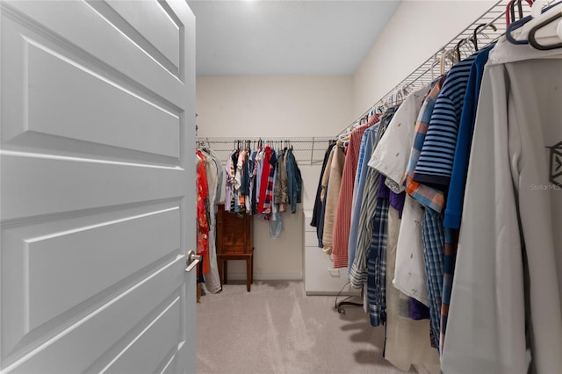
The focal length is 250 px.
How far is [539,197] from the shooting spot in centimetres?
54

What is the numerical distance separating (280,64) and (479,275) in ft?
8.93

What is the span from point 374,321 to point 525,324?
565 mm

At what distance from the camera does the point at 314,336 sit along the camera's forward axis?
1.88m

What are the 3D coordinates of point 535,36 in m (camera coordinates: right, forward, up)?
(0.56, 0.54, 0.33)

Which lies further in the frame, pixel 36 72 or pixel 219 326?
pixel 219 326

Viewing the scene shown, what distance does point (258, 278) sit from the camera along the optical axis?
119 inches

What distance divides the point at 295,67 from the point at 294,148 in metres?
0.93

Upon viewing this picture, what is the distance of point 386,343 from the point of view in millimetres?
991

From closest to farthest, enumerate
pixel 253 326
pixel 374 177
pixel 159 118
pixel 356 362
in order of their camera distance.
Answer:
pixel 159 118, pixel 374 177, pixel 356 362, pixel 253 326

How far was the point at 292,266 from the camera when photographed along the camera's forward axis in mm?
3047

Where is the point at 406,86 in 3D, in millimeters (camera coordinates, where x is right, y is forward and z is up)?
(618, 1216, 496)

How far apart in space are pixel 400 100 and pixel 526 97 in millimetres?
746

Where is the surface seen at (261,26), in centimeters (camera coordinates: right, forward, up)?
(-17, 209, 136)

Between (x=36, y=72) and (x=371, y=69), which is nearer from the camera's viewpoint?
(x=36, y=72)

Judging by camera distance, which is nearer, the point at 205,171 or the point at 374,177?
the point at 374,177

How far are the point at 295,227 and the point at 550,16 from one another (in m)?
2.73

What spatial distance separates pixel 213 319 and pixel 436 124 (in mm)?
2192

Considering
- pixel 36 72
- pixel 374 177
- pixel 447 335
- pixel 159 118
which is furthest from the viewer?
pixel 374 177

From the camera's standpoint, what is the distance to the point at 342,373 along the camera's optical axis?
60.0 inches

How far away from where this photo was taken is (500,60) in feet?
1.92

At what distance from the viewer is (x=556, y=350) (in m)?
0.52

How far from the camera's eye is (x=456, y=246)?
2.29 feet
